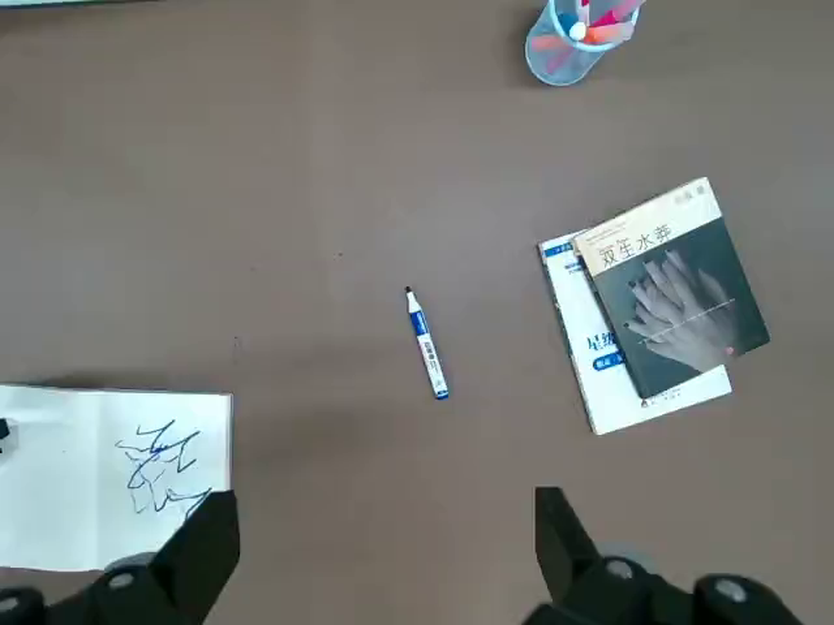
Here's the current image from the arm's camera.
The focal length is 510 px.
If this photo were mirrored horizontally, would the notebook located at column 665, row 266 appear to the left or right of the page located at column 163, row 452?
left
When passing the page over to the notebook, does the object travel rightward in the photo?
yes
Once the picture is rotated 180 degrees, which would have the smaller top-origin y pixel value, the notebook or the page?
the page
